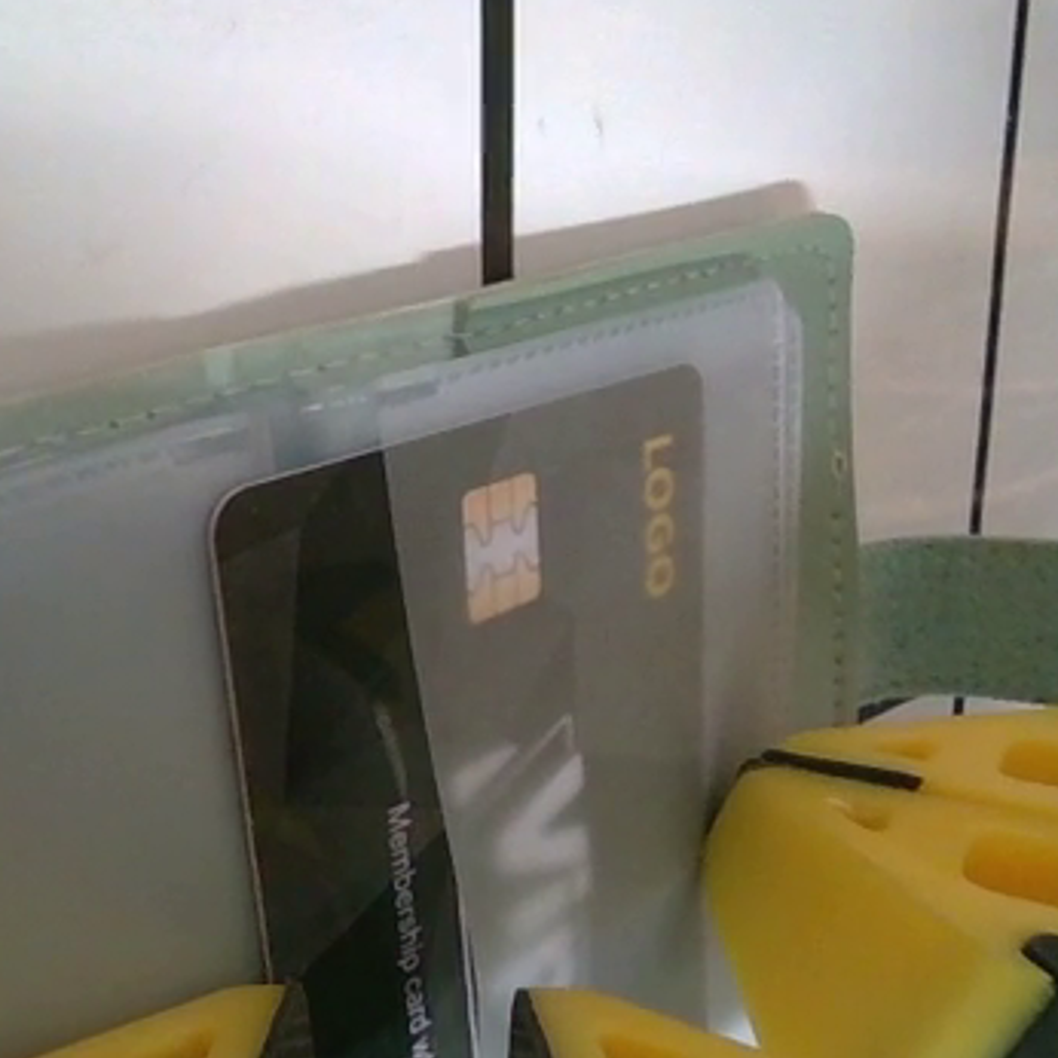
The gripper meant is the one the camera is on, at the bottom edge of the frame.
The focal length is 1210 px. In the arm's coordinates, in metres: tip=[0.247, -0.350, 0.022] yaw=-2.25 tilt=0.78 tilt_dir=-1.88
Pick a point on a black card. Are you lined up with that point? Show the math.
Black card: pixel (438, 747)
Spot straight below the gripper: (351, 1007)
Error right in the image ~ 0.011 m
Error up in the image ~ 0.020 m
Image right, in the arm's axes = (cos(yaw), sin(yaw)) = (cos(-2.25), sin(-2.25)) = (-0.628, -0.778)
Image up, in the arm's axes = (-sin(yaw), cos(yaw)) = (0.778, -0.628)
Move = error right * image right + error up * image up = 0.011 * (-0.628, -0.778) + 0.020 * (0.778, -0.628) = (0.009, -0.021) m
Target = tip + move = (0.247, -0.350) + (0.009, -0.021) = (0.256, -0.371) m
Distance to move = sqrt(0.009**2 + (-0.021)**2) = 0.023 m
Lined up (within 0.02 m)? 0.023 >= 0.02, so no
